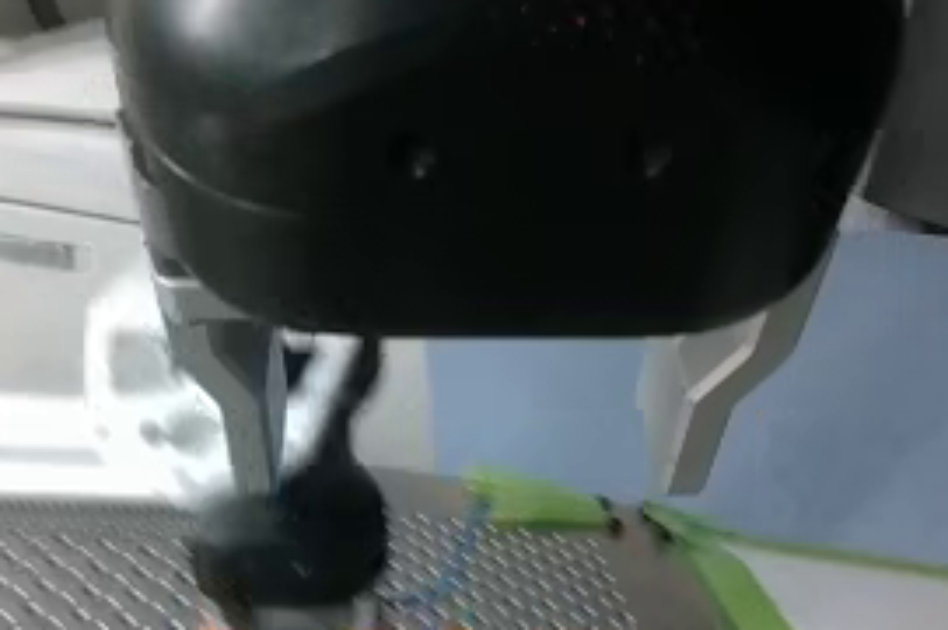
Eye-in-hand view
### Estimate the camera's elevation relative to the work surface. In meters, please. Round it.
The camera is at 0.26 m.

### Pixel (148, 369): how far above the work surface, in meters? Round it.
It's 0.16 m up.

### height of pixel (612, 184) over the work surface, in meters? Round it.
Its height is 0.25 m.

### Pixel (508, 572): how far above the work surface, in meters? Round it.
It's 0.00 m up.

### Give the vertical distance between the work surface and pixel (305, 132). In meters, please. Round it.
It's 0.25 m up.

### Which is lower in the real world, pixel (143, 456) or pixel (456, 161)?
Pixel (143, 456) is lower.

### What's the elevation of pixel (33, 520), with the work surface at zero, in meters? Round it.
It's 0.13 m up.

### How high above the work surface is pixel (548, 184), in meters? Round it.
It's 0.25 m up.

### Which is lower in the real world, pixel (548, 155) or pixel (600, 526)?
Pixel (600, 526) is lower.

